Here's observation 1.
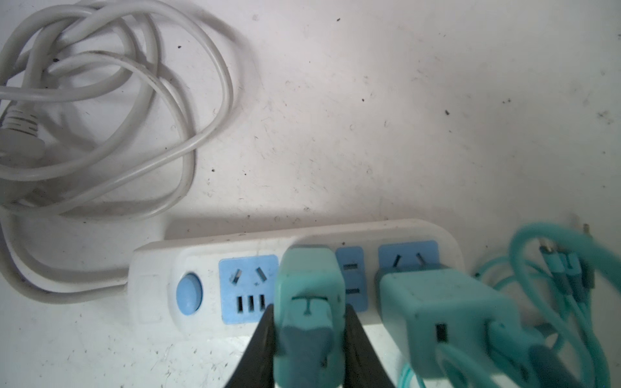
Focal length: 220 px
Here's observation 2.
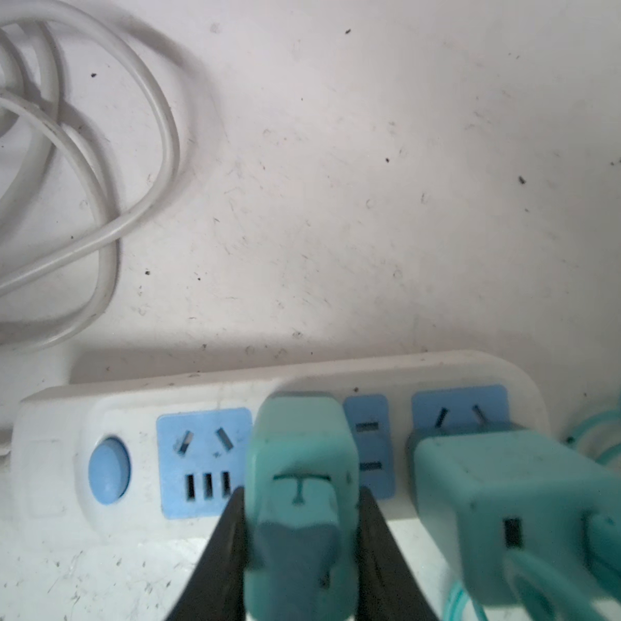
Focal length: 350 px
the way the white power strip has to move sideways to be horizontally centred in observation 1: right.
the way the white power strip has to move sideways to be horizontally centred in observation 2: right.
